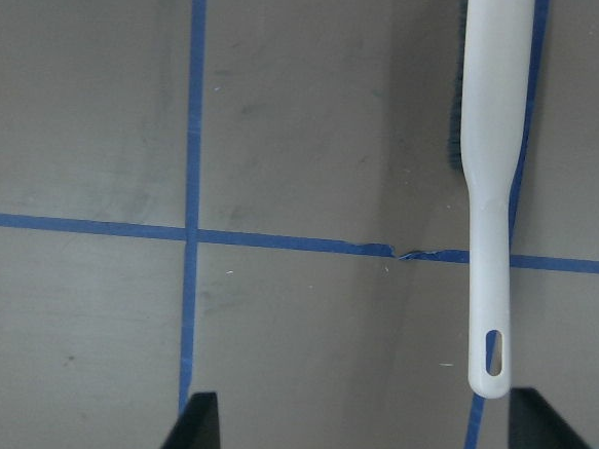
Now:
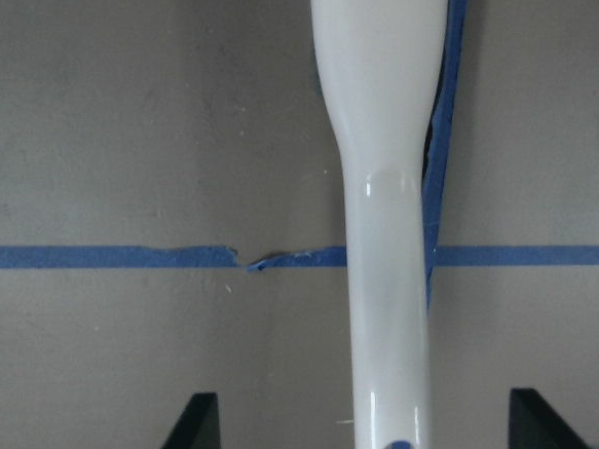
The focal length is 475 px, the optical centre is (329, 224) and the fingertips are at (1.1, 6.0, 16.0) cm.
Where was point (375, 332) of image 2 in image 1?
[485, 276]
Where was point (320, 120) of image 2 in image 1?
[448, 179]
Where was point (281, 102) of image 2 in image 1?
[428, 168]
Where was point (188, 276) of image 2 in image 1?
[365, 260]
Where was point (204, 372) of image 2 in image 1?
[366, 321]
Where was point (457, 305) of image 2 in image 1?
[520, 293]
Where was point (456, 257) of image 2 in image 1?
[521, 262]
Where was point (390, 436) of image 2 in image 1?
[490, 326]
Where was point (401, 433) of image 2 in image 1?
[495, 325]
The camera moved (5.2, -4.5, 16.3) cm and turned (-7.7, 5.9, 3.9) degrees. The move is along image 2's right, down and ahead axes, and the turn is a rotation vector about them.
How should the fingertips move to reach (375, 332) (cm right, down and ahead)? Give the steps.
In image 1: (485, 276)
Lens distortion: small
Corrected for the turn = (485, 276) rotated by (7.7, -5.9, -3.9) degrees = (433, 203)
Shift in y = 203 - 332 = -129 px
Pixels from centre = 203 - 224 = -21 px
Depth = (focal length · move down - pixels from centre · move ahead) / shift = (475 · (-4.5) - (-21) · 16.3) / (-129) = (-2137.5 - (-342.3)) / (-129) = -1795.2 / (-129) = 13.9 cm
Right of the camera = (x - centre x) · depth / focal length = (375 - 329) · 13.9 / 475 = 1.3 cm
Down from the camera = (y - centre y) · depth / focal length = (332 - 224) · 13.9 / 475 = 3.2 cm
Offset = (right, down, depth) - fingertips = (1.3, 3.2, 13.9) - (1.1, 6.0, 16.0) = (0.2, -2.8, -2.1) cm
Between the fingers? no
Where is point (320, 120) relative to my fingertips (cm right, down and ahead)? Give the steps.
In image 1: (448, 179)
Lens distortion: small
Corrected for the turn = (448, 179) rotated by (7.7, -5.9, -3.9) degrees = (394, 108)
Shift in x = 394 - 320 = 74 px
Pixels from centre = 394 - 329 = 65 px
Depth = (focal length · move right - pixels from centre · move ahead) / shift = (475 · 5.2 - 65 · 16.3) / 74 = (2470 - 1059.5) / 74 = 1410.5 / 74 = 19.1 cm
Right of the camera = (x - centre x) · depth / focal length = (320 - 329) · 19.1 / 475 = -0.4 cm
Down from the camera = (y - centre y) · depth / focal length = (120 - 224) · 19.1 / 475 = -4.2 cm
Offset = (right, down, depth) - fingertips = (-0.4, -4.2, 19.1) - (1.1, 6.0, 16.0) = (-1.5, -10.2, 3.1) cm
Between the fingers? no
